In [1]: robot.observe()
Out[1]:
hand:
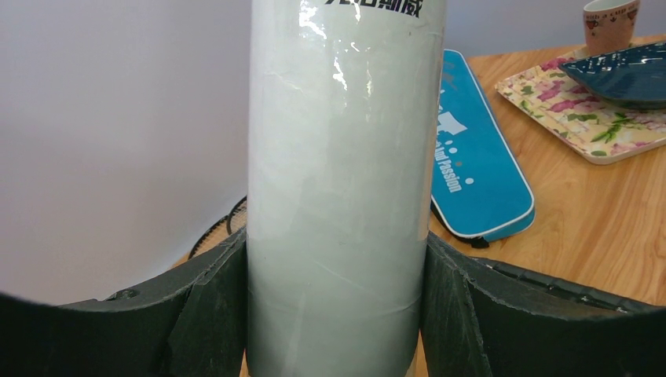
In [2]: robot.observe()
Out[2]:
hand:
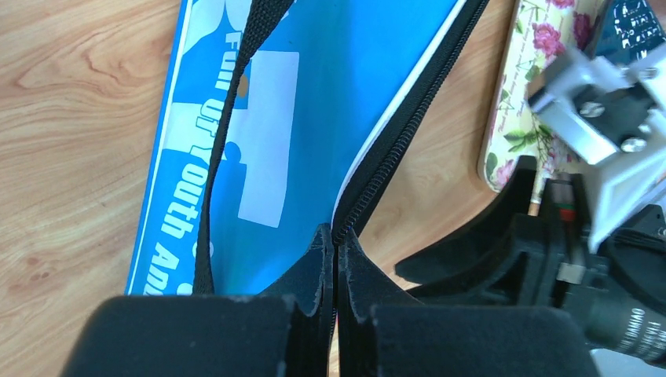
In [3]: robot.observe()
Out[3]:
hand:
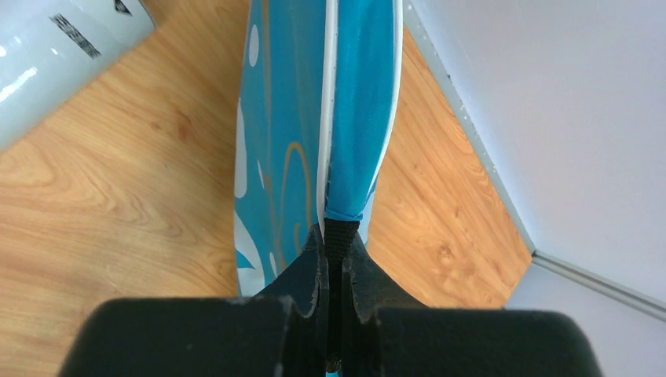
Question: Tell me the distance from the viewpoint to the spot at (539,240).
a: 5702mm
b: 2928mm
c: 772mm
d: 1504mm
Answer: c

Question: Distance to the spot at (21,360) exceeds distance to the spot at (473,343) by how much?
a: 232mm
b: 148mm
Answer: a

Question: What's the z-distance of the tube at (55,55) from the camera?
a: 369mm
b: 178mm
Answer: b

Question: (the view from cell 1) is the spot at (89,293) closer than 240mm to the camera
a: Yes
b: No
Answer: b

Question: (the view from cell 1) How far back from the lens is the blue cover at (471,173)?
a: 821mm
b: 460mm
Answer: b

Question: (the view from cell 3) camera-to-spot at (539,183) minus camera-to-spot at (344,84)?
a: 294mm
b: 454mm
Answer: b

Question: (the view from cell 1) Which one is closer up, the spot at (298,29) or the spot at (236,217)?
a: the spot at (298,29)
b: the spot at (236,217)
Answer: a

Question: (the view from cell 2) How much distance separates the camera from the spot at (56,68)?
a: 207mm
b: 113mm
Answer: a

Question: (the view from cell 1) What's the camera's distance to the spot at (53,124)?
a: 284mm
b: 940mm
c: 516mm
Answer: c

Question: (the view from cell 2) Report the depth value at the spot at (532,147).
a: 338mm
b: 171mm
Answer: a

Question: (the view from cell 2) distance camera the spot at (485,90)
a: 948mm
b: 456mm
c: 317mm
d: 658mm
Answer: c

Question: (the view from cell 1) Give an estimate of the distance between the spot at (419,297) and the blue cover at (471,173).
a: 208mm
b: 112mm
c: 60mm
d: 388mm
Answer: d

